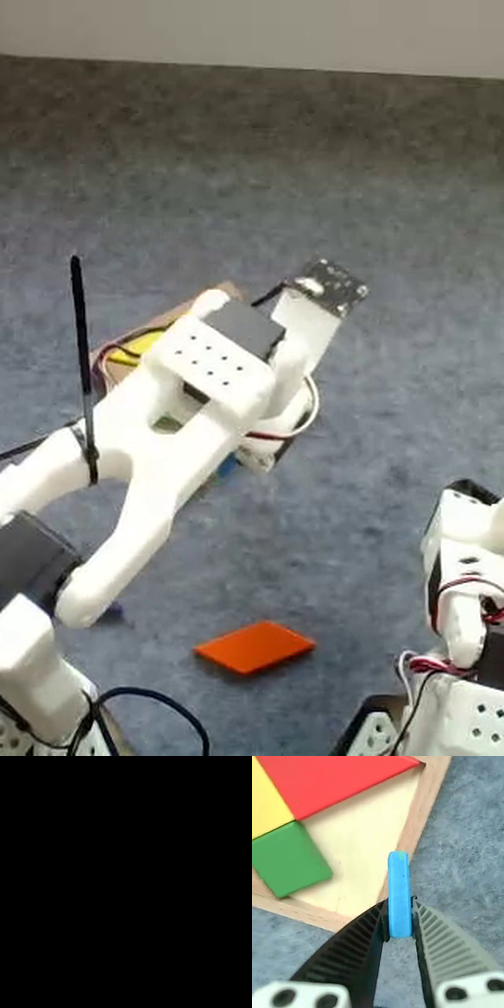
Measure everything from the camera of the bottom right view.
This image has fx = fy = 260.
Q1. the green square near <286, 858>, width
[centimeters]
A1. 3.6 cm

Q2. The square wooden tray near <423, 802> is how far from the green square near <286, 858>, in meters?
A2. About 0.080 m.

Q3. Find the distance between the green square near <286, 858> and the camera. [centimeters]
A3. The depth is 14.2 cm.

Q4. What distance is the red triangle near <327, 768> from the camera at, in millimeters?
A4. The camera is 124 mm from the red triangle near <327, 768>.

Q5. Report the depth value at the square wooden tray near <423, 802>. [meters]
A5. It's 0.130 m away.

